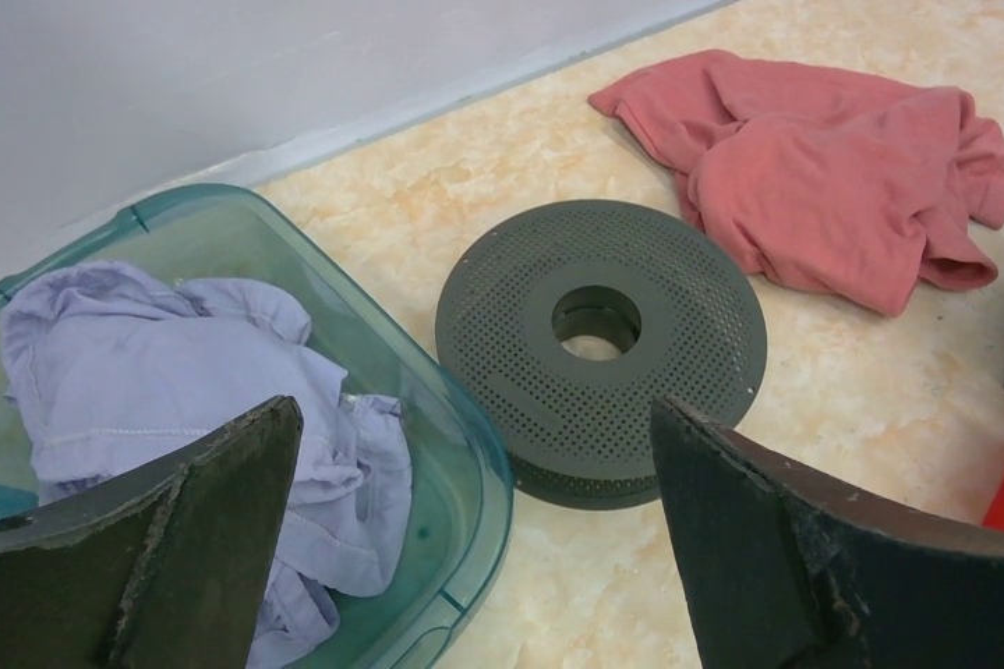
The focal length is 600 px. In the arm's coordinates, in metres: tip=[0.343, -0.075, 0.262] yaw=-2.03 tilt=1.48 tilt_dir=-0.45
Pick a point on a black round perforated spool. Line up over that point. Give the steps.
Black round perforated spool: pixel (596, 268)
Spot straight below the gripper: (522, 610)
Error right in the image ~ 0.060 m
Error up in the image ~ 0.190 m
Image right, in the arm's axes = (cos(yaw), sin(yaw)) = (cos(-2.03), sin(-2.03)) = (-0.443, -0.896)
Image up, in the arm's axes = (-sin(yaw), cos(yaw)) = (0.896, -0.443)
Move = error right * image right + error up * image up = 0.060 * (-0.443, -0.896) + 0.190 * (0.896, -0.443) = (0.144, -0.138) m
Goal = tip + move = (0.343, -0.075) + (0.144, -0.138) = (0.487, -0.213) m
Length of the move = sqrt(0.144**2 + (-0.138)**2) = 0.199 m
Lined up to begin with (within 0.02 m)? 0.199 >= 0.02, so no
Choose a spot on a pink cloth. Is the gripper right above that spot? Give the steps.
Pink cloth: pixel (838, 166)
Spot straight below the gripper: (522, 610)
Error right in the image ~ 0.243 m
Error up in the image ~ 0.275 m
Image right, in the arm's axes = (cos(yaw), sin(yaw)) = (cos(-2.03), sin(-2.03)) = (-0.443, -0.896)
Image up, in the arm's axes = (-sin(yaw), cos(yaw)) = (0.896, -0.443)
Move = error right * image right + error up * image up = 0.243 * (-0.443, -0.896) + 0.275 * (0.896, -0.443) = (0.139, -0.340) m
Goal = tip + move = (0.343, -0.075) + (0.139, -0.340) = (0.482, -0.415) m
Length of the move = sqrt(0.139**2 + (-0.340)**2) = 0.367 m
Lined up (within 0.02 m)? 0.367 >= 0.02, so no
